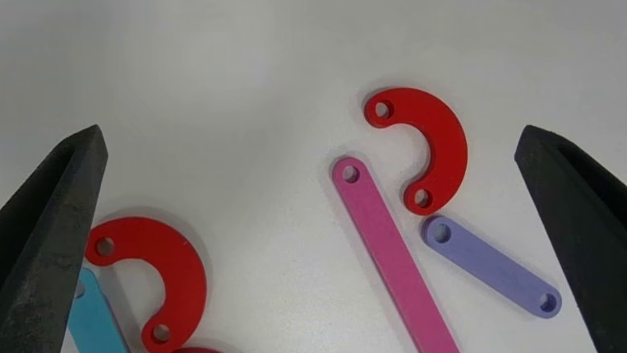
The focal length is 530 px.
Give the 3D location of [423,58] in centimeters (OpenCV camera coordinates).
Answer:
(5.9, -6.3, 29.0)

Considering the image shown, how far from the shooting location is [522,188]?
300mm

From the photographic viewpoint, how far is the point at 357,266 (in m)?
0.281

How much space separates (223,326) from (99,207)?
86 mm

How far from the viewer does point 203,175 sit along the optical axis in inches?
10.47

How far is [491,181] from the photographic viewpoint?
0.297 metres

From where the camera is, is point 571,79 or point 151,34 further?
point 571,79

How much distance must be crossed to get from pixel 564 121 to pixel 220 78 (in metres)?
0.192

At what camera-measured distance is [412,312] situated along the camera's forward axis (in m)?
0.283

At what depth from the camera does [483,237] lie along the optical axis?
295mm

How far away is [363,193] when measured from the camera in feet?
0.909

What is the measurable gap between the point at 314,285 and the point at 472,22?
16.6 cm

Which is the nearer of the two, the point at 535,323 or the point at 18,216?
the point at 18,216

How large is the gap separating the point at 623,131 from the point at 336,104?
0.549 ft

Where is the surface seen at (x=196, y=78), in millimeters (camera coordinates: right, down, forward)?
(-60, -50, 266)

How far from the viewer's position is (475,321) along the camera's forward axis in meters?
0.294

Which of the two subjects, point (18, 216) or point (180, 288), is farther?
point (180, 288)

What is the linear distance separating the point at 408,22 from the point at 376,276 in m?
0.136

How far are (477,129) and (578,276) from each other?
198 millimetres

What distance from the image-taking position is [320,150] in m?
0.278

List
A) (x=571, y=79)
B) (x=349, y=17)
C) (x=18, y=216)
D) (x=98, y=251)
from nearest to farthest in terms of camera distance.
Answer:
(x=18, y=216) < (x=98, y=251) < (x=349, y=17) < (x=571, y=79)

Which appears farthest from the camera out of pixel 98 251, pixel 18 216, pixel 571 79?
pixel 571 79

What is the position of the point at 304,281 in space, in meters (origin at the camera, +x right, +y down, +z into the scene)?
(-0.005, 0.054, 0.276)
